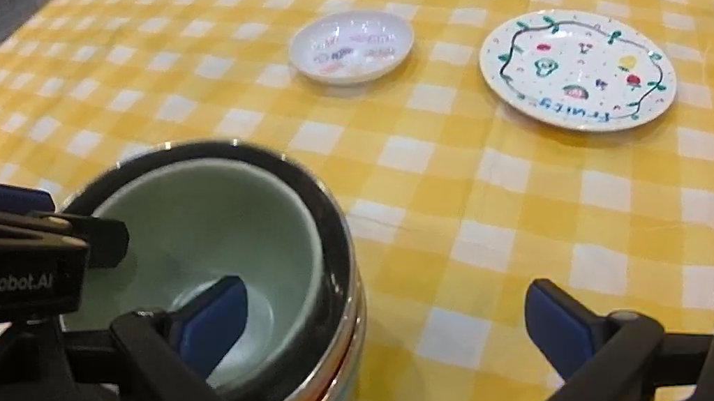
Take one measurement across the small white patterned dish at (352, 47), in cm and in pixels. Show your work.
True size ~ 9.9 cm
Edges: (288, 48), (412, 48)
Size in pixels = 412 - 288 = 124 px
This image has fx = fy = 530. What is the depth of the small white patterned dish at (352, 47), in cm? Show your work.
Depth = focal length * true size / size in pixels = 530 * 9.9 / 124 = 42.3 cm
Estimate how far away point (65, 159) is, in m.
0.367
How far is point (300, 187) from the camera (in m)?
0.193
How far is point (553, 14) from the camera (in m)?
0.411
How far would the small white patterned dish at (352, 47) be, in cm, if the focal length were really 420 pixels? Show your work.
Depth = focal length * true size / size in pixels = 420 * 9.9 / 124 = 33.5 cm
